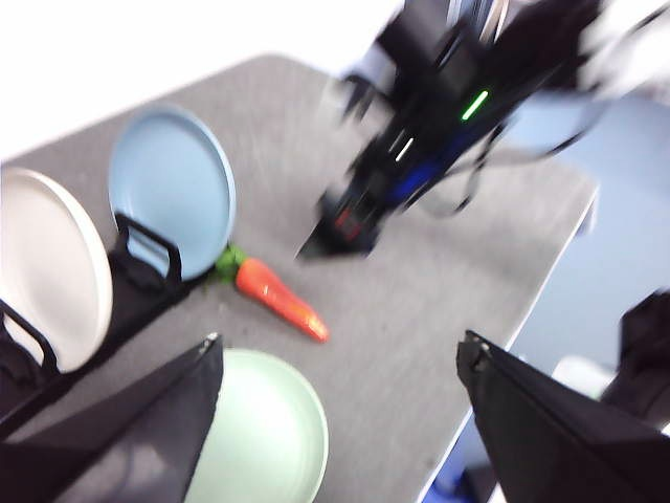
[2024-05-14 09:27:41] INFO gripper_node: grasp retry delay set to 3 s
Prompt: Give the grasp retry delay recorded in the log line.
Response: 3 s

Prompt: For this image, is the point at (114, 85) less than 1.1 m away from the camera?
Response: yes

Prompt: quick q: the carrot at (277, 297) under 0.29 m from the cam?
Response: no

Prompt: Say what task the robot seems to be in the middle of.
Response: Putting plates in a rack

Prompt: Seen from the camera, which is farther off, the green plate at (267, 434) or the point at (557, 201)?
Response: point at (557, 201)

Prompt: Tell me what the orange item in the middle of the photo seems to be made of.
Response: It looks like smooth, shiny plastic, like a toy.

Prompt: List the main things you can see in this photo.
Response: Three plates, a carrot, a black rack, a grey tabletop, robot arm, gripper jaws

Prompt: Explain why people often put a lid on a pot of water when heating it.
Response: A lid traps heat and steam, so the water boils sooner.

